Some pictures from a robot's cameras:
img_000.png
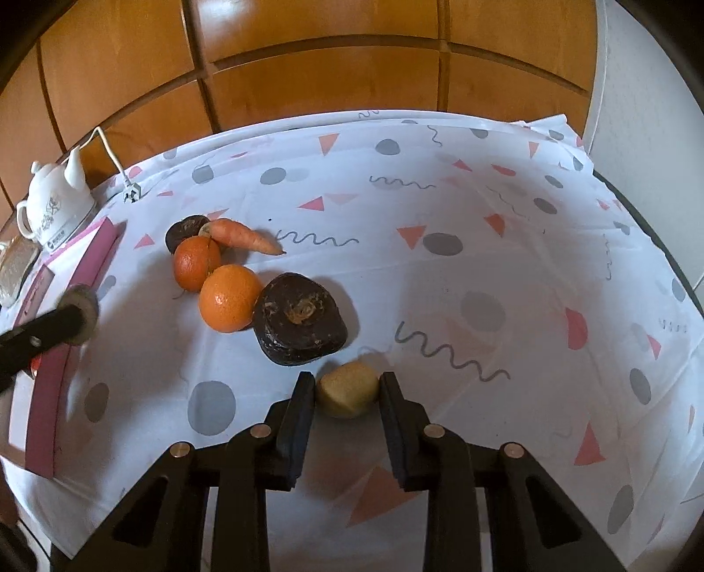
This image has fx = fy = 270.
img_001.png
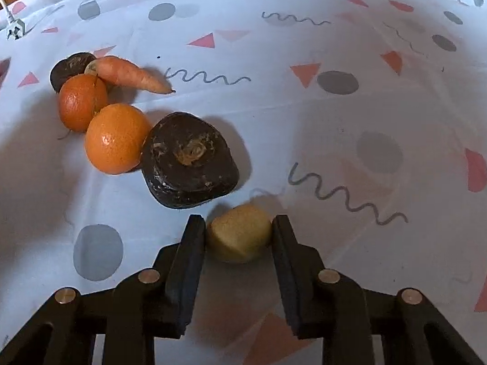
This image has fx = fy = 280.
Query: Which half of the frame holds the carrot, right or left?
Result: Left
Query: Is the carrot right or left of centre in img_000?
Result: Left
